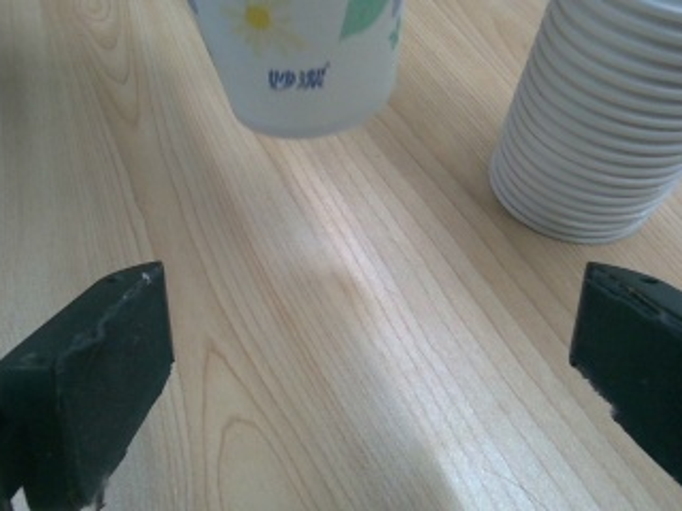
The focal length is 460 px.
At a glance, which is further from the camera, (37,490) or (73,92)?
(73,92)

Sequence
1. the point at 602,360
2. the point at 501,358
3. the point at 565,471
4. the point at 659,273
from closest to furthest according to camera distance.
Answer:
the point at 602,360, the point at 565,471, the point at 501,358, the point at 659,273

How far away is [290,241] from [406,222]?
52mm

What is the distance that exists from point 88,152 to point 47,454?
210 mm

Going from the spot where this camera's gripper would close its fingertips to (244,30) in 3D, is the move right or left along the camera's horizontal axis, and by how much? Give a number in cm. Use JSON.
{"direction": "left", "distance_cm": 2.9}

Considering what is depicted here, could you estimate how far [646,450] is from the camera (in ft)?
0.258

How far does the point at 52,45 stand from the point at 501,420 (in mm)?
332

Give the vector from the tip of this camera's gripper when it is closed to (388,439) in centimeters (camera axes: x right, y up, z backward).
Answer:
(1.0, -5.5, -4.3)

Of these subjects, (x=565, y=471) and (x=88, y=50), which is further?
(x=88, y=50)

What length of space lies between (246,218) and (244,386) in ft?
0.254

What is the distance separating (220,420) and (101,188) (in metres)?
0.131

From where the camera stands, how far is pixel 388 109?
0.826 feet

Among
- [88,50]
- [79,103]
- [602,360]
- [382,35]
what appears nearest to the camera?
[602,360]

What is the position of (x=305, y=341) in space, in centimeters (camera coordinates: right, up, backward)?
(-1.3, -3.3, -17.5)

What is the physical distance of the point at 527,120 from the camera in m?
0.181

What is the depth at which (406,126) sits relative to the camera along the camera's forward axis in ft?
0.801

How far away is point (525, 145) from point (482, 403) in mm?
101

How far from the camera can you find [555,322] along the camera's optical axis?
7.11 inches

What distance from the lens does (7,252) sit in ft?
0.648

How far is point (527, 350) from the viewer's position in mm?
174

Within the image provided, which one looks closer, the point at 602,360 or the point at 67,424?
the point at 67,424

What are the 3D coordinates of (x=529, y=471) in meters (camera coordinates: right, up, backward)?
(0.061, -0.070, -0.150)

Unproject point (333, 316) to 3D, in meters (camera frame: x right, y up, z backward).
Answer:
(-0.003, -0.024, -0.181)

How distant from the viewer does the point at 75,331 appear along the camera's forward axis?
0.067 m

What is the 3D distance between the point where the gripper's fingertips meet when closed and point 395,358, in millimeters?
68

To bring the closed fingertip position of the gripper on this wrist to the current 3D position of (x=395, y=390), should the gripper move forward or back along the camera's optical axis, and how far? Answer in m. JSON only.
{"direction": "forward", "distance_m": 0.052}

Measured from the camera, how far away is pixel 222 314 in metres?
0.181
